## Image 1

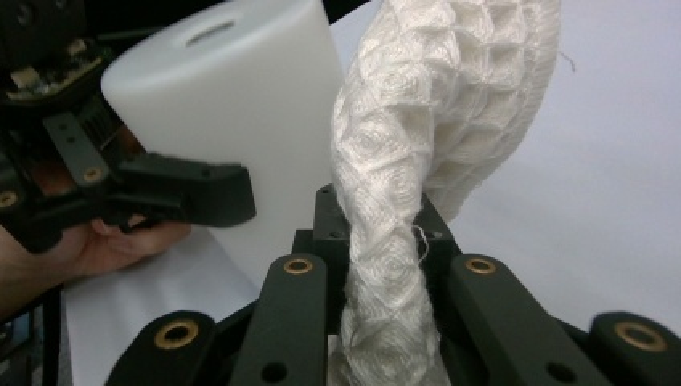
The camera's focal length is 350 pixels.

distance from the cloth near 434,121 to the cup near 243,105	7.1 cm
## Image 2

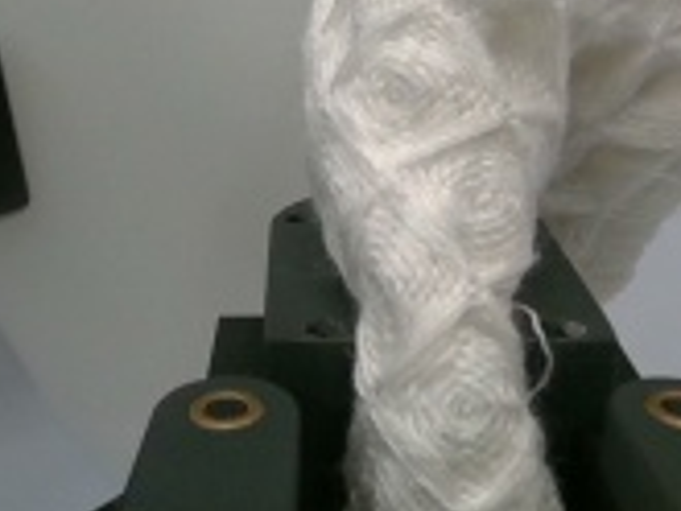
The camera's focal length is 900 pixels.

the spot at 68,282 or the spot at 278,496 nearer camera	the spot at 278,496
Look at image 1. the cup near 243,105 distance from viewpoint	12.4 cm
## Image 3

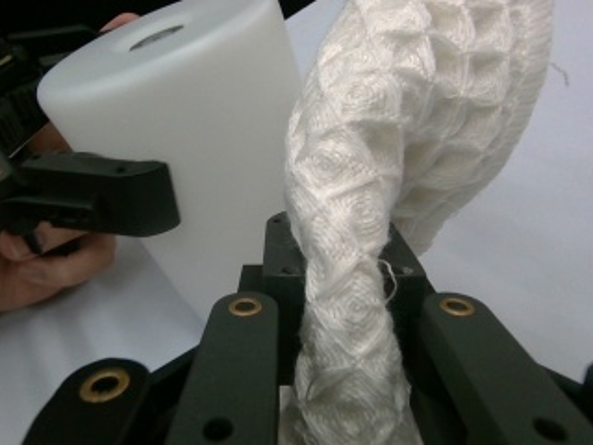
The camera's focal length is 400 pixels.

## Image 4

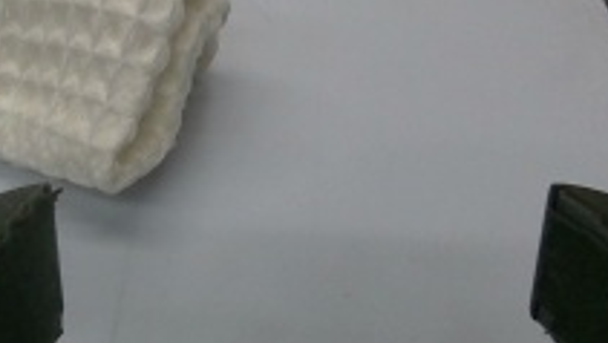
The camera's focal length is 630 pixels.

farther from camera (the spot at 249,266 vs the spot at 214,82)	the spot at 214,82
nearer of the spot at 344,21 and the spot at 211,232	the spot at 211,232
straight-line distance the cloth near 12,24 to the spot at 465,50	14.9 cm
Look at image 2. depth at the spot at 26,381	25.4 cm
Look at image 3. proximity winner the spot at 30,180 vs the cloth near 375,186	the cloth near 375,186
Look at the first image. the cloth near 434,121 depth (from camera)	8.3 cm
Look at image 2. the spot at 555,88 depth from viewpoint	7.8 cm
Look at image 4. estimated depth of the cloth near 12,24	18.0 cm
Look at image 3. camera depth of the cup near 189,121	12.4 cm
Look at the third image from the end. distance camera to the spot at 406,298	7.2 cm
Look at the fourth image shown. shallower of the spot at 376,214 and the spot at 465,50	the spot at 376,214
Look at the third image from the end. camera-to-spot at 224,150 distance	12.7 cm
